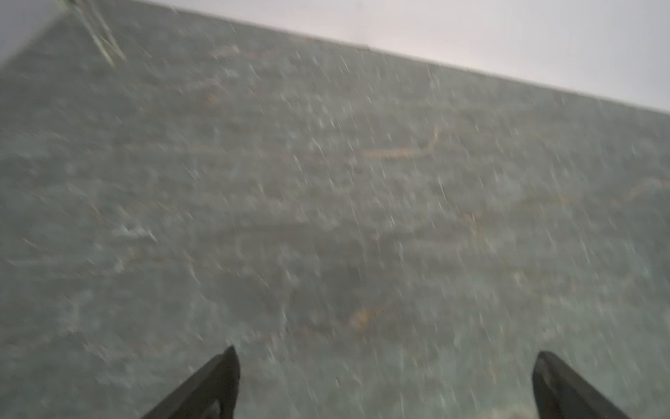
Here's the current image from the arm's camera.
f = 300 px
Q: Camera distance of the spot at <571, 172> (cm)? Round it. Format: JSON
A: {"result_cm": 33}
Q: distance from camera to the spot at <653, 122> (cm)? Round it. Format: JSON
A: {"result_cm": 38}
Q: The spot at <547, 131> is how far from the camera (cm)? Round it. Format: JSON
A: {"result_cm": 36}
